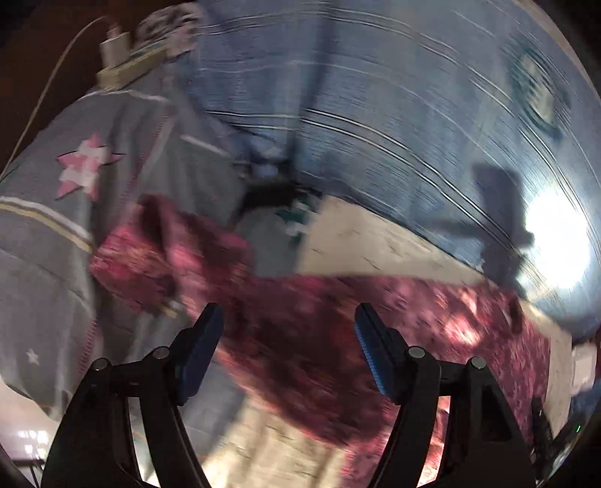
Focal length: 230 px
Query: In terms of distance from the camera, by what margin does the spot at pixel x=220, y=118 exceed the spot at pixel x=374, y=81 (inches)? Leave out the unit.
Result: 2.4
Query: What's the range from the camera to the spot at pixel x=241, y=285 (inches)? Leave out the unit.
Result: 8.1
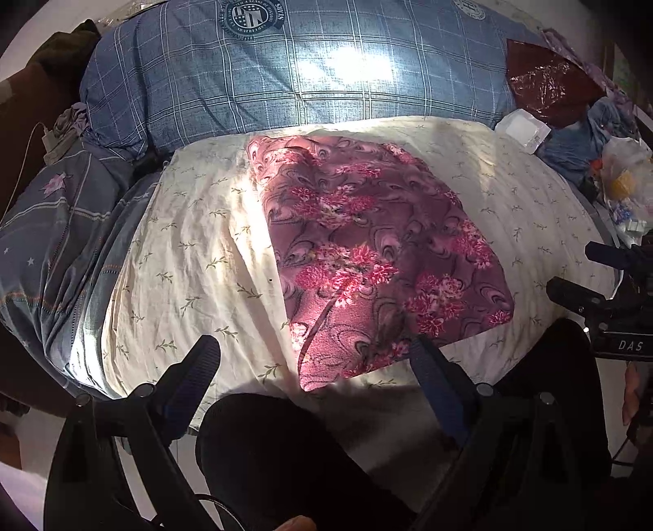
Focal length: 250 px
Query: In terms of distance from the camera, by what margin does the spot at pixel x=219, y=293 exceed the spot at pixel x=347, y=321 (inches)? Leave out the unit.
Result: 2.3
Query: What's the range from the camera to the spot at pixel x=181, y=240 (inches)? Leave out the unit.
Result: 9.9
